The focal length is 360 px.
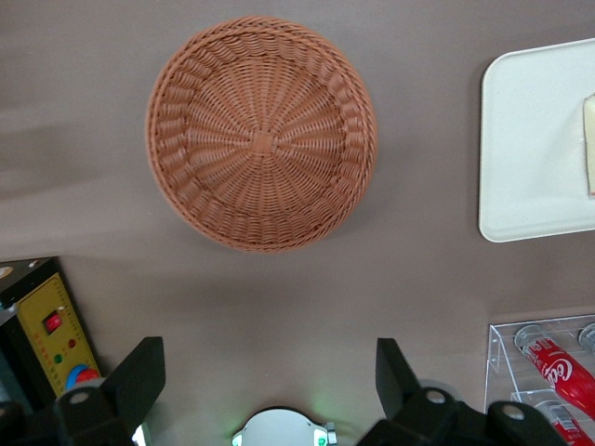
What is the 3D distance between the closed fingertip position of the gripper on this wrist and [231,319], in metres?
0.478

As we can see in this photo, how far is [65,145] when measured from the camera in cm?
51.3

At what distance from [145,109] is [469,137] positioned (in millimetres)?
449

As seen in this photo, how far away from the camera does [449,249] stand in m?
0.564

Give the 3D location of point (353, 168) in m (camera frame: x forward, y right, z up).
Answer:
(0.478, 0.071, 0.079)

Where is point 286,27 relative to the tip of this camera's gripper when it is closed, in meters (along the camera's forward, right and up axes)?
(0.239, -0.003, 0.277)

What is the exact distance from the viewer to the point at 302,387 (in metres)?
0.674

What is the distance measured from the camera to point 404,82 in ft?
1.557

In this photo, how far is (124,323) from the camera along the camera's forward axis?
2.053 feet

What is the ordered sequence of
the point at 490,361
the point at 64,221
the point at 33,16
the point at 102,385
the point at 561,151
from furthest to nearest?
the point at 490,361
the point at 64,221
the point at 561,151
the point at 33,16
the point at 102,385

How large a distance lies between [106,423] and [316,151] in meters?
0.441

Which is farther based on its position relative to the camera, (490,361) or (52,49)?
(490,361)

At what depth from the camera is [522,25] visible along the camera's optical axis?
1.471 ft

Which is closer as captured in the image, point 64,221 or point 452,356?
point 64,221

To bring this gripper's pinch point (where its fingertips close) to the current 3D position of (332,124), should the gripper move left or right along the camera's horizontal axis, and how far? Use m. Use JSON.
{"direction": "right", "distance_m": 0.056}

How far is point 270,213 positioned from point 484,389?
20.63 inches

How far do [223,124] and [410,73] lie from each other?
25.6 centimetres

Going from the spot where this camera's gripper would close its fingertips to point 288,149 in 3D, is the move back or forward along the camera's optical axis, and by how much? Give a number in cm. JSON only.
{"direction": "forward", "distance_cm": 33.2}

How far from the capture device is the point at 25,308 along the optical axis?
503 millimetres

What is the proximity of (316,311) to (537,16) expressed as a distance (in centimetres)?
51.1

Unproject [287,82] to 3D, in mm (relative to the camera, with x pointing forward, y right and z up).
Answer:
(464, -16, 188)

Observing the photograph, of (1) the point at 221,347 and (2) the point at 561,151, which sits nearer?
(2) the point at 561,151

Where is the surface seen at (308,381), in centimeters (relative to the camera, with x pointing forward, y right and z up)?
(66.8, 1.5, -28.5)

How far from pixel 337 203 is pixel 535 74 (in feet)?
1.007

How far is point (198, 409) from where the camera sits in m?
0.698

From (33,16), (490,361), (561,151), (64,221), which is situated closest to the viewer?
(33,16)

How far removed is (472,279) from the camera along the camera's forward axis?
58.2 cm
